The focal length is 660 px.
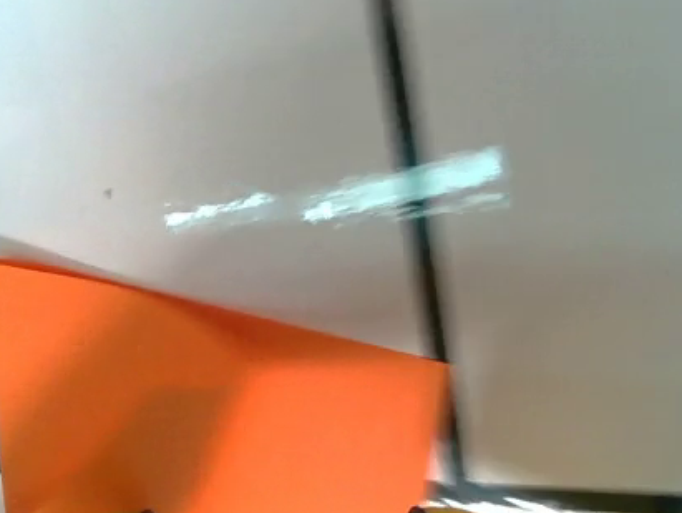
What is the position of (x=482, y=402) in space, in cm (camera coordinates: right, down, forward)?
(2.1, 2.2, 10.1)

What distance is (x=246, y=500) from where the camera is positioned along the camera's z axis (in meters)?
0.120

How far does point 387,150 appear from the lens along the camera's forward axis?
9.7 centimetres

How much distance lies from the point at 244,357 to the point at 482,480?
4.4cm

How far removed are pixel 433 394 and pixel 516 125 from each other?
0.042 m

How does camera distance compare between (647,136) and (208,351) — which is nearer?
(647,136)

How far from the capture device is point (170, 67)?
0.345 ft

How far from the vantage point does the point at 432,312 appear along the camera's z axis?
0.100 metres

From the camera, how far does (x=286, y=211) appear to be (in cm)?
10.4

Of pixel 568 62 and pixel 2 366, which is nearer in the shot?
pixel 568 62

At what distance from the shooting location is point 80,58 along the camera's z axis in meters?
0.110

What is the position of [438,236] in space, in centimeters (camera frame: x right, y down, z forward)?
(1.4, -0.3, 9.7)

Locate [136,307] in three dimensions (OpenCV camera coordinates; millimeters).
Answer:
(-38, 10, 119)

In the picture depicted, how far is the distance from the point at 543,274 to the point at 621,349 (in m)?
0.014

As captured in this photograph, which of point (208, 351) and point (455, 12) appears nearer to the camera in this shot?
point (455, 12)

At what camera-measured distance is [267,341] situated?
0.363 feet

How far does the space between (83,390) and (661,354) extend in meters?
0.103

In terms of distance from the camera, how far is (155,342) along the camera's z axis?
0.390 ft

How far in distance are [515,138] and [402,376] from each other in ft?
0.128

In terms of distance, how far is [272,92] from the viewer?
0.329 ft
